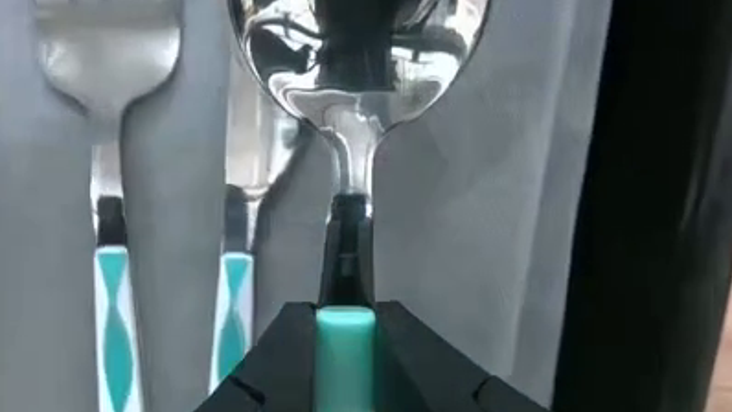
depth from camera for the teal-handled spoon @ (348,107)
A. 5 centimeters
B. 10 centimeters
C. 21 centimeters
D. 3 centimeters
B
Which is the more distant of the grey napkin @ (550,181) and the spot at pixel (320,308)?
A. the grey napkin @ (550,181)
B. the spot at pixel (320,308)
A
What's the distance to the spot at pixel (484,387) from the camera position?
A. 7 centimeters
B. 4 centimeters
A
Work out how far the spot at pixel (278,273) is from the camera's viewpoint.
A. 12 centimeters
B. 18 centimeters
A
camera to the spot at pixel (45,278) distance pls
A. 3 centimeters
B. 12 centimeters
C. 24 centimeters
D. 6 centimeters
B
Is the spot at pixel (451,160) less than 23 centimeters out from the lens?
A. Yes
B. No
A
